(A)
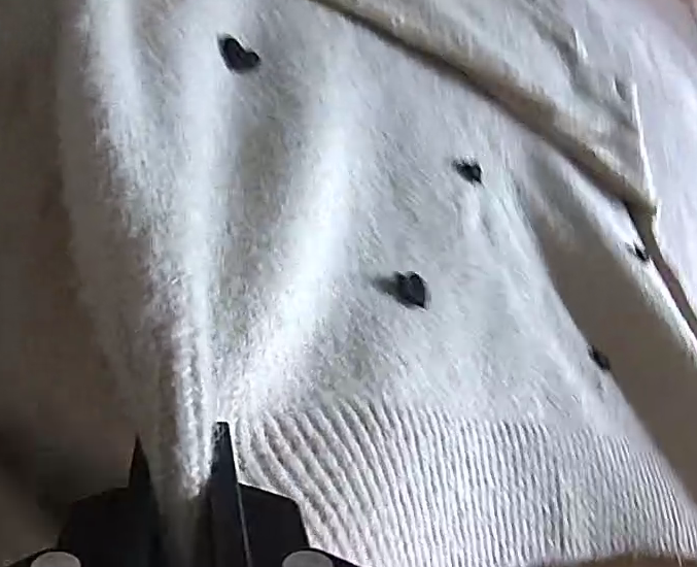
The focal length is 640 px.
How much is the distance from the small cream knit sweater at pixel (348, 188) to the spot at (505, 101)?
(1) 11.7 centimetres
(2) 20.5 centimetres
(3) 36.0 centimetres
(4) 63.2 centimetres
2
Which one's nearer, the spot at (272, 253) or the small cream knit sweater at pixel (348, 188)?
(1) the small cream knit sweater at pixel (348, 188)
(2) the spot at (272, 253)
2
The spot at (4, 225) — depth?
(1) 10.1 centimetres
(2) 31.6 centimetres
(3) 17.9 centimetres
3
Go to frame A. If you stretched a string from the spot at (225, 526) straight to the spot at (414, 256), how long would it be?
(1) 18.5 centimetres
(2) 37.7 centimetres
1
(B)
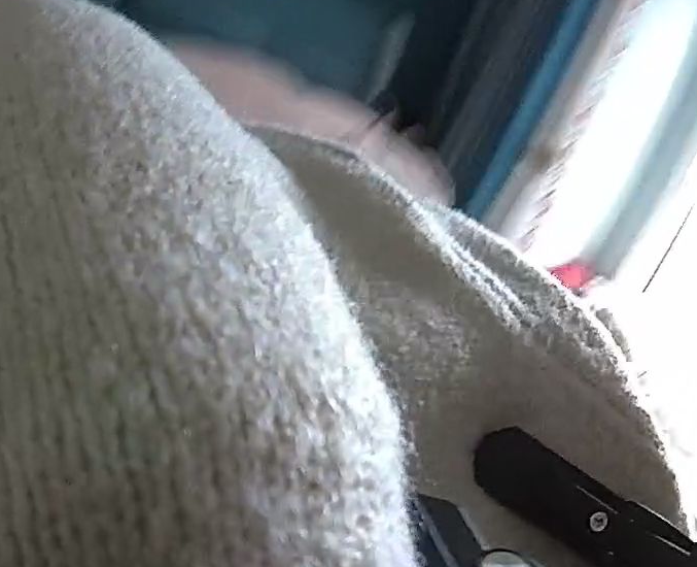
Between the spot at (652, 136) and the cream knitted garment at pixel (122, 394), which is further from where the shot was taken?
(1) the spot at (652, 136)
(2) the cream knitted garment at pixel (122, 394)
1
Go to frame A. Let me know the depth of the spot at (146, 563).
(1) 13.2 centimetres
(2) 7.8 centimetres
2
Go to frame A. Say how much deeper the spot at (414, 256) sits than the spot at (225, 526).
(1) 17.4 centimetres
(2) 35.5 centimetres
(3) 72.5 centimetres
1
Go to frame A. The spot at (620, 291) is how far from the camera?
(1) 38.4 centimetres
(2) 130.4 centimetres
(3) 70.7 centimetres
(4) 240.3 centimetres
1
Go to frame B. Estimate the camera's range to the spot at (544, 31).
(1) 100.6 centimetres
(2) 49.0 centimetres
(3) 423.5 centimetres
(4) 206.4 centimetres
4
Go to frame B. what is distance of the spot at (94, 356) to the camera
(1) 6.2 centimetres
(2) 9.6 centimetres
1
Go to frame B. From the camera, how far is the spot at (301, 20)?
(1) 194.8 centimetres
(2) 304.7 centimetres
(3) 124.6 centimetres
1
